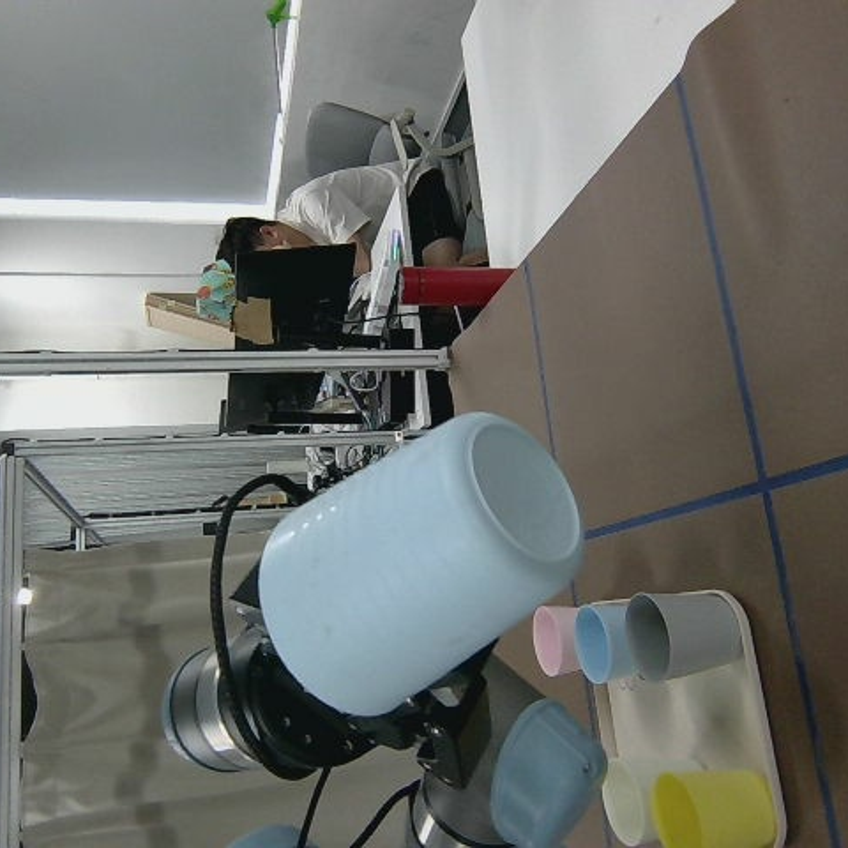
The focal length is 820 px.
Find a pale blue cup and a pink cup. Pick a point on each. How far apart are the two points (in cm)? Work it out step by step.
Pale blue cup: at (599, 631), depth: about 80.3 cm
Pink cup: at (555, 649), depth: about 90.1 cm
Difference across the image: about 5.1 cm
Depth difference = 90.1 - 80.3 = 9.8 cm
Total distance = sqrt(difference across the image^2 + depth difference^2) = sqrt(5.1^2 + 9.8^2) = 11.0 cm
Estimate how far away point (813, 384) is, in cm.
62.2
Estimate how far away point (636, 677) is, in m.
0.894
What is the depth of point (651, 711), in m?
0.867
